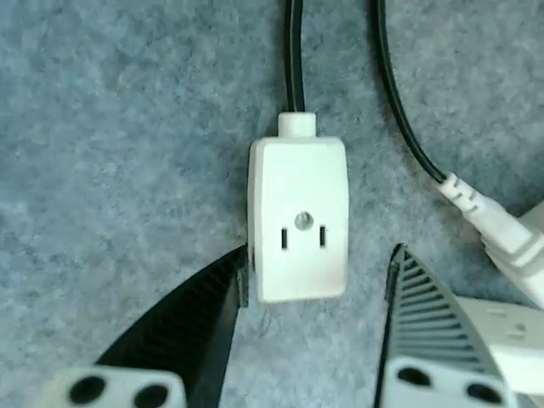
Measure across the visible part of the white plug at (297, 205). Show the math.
Actual size ~ 6.0 cm
Opposite edges: (297, 112), (297, 299)
Size in the image = 299 - 112 = 187 px
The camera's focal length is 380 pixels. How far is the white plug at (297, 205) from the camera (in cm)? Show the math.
Distance from the camera = focal length * actual size / size in the image = 380 * 6.0 / 187 = 12.2 cm
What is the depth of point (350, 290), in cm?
15.3
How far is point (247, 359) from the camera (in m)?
0.154
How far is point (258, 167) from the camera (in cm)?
11.7
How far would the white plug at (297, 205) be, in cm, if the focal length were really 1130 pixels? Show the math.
Distance from the camera = focal length * actual size / size in the image = 1130 * 6.0 / 187 = 36.3 cm
